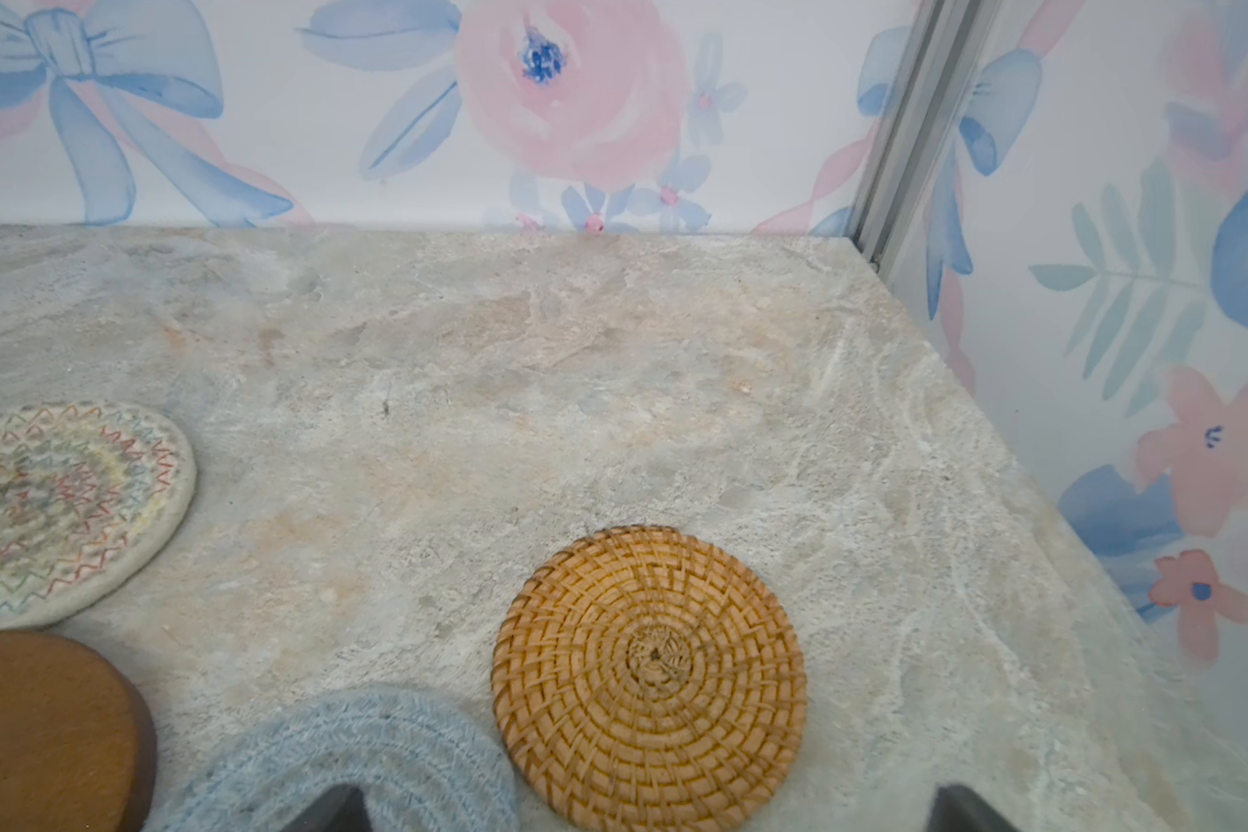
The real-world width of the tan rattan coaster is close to 10.6 cm.
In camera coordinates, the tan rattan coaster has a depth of 20.2 cm.
